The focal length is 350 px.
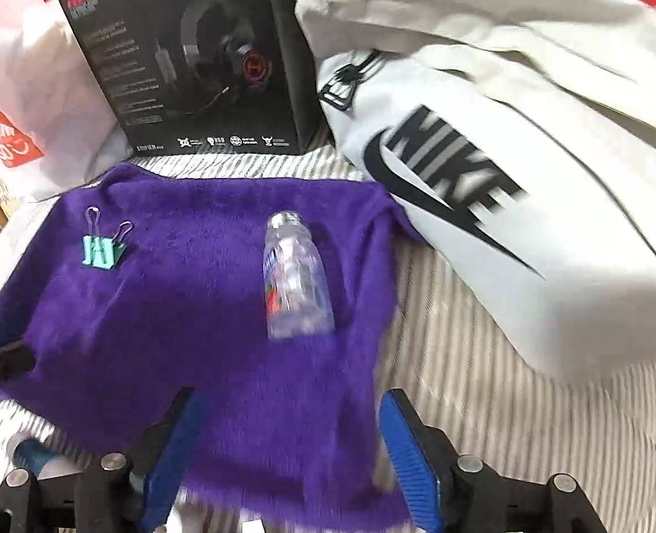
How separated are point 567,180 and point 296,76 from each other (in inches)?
8.99

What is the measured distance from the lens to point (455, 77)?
0.172 metres

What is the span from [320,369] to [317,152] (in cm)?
21.8

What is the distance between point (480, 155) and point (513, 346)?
120mm

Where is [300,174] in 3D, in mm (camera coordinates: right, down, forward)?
(-24, -84, 310)

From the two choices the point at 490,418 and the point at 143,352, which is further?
the point at 143,352

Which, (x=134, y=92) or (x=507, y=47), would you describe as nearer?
(x=507, y=47)

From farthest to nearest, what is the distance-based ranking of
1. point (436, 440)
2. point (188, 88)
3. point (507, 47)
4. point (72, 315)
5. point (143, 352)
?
point (188, 88)
point (72, 315)
point (143, 352)
point (507, 47)
point (436, 440)

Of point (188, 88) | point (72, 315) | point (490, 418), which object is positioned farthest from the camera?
point (188, 88)

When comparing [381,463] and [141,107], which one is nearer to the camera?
[381,463]

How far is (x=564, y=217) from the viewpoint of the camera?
0.420 feet

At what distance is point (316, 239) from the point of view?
246 millimetres

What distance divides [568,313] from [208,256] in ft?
0.785

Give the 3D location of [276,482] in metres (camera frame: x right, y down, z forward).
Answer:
(-0.024, 0.111, 0.153)

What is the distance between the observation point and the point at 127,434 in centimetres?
17.4

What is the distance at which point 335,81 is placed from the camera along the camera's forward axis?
246 mm

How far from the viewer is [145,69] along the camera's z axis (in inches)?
10.19

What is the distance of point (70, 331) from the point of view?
8.76 inches

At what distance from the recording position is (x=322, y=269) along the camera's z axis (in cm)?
22.1

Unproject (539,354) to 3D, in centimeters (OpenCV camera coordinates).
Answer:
(12.7, 4.8, 17.4)

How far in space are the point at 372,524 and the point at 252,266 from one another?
0.601 ft

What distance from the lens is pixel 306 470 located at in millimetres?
157

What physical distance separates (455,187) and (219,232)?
17.8 cm
